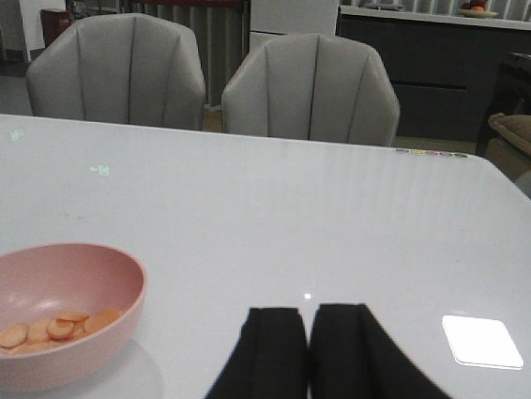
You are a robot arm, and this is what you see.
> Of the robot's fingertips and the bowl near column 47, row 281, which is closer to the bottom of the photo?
The robot's fingertips are nearer the bottom of the photo than the bowl near column 47, row 281.
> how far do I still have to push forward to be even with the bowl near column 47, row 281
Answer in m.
For the fingertips to be even with the bowl near column 47, row 281, the arm must advance 0.233 meters.
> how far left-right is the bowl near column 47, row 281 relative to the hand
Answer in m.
The lateral move that lines the hand up with the bowl near column 47, row 281 is 0.206 meters left.
